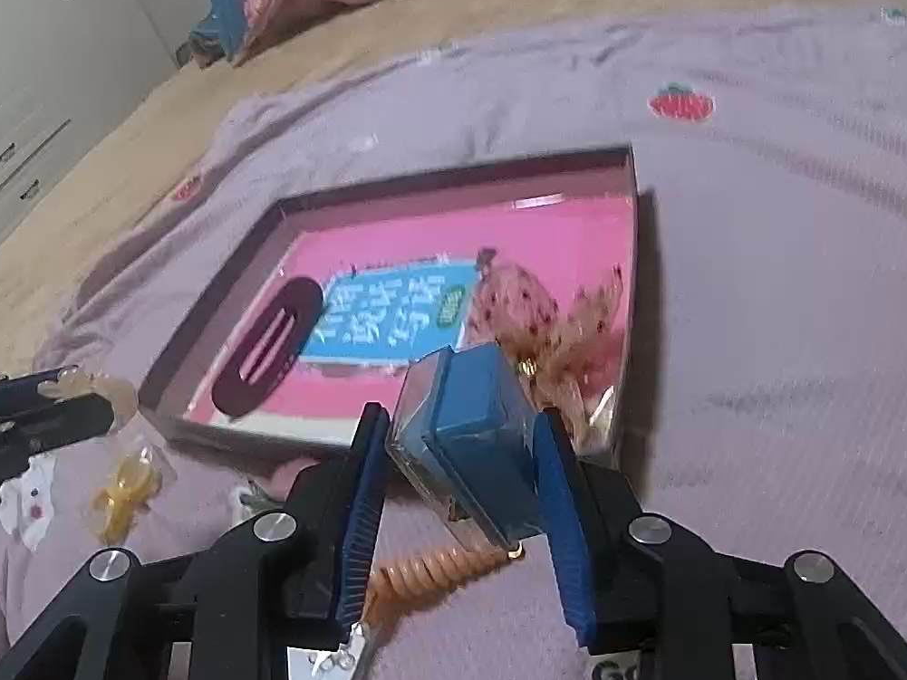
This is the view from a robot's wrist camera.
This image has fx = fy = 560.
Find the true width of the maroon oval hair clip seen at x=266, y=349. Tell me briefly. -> Maybe 0.037 meters.
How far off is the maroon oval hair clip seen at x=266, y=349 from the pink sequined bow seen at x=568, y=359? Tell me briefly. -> About 0.199 meters, straight-line.
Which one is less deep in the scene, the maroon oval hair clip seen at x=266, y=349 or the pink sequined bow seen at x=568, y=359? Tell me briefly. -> That would be the pink sequined bow.
